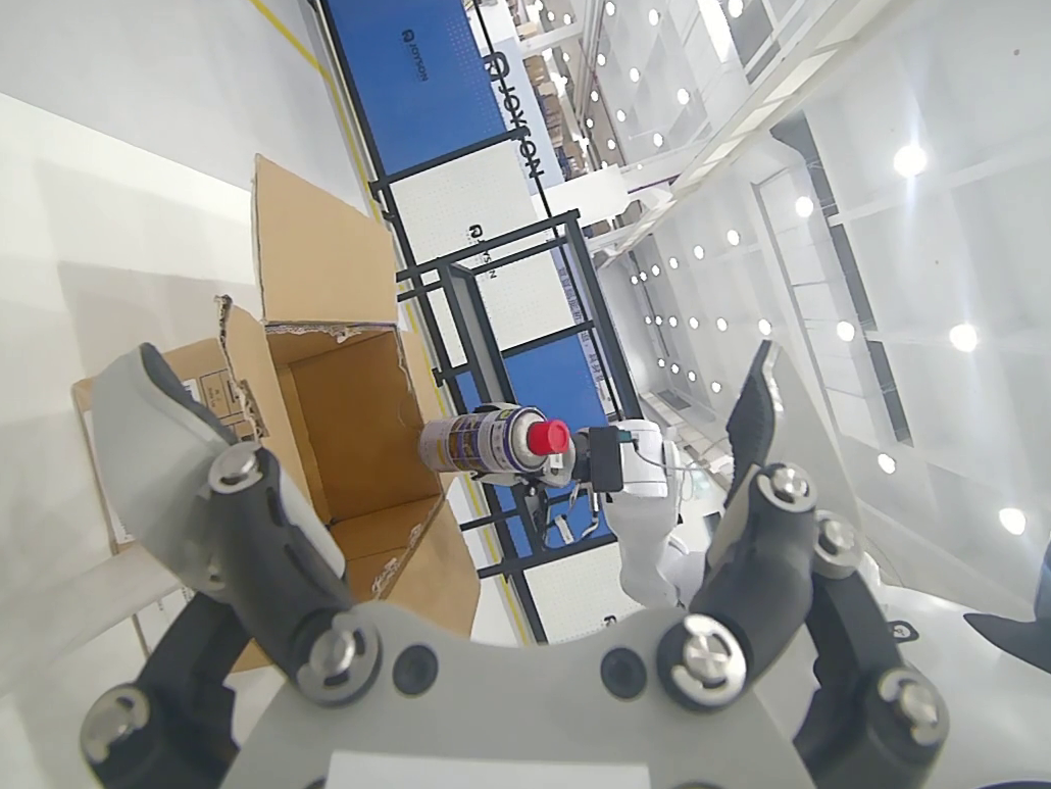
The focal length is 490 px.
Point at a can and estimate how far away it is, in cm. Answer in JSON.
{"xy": [507, 439], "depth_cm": 49.5}
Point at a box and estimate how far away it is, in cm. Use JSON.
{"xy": [327, 383], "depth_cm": 63.2}
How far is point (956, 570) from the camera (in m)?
4.236
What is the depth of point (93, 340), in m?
0.375
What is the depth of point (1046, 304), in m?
3.514
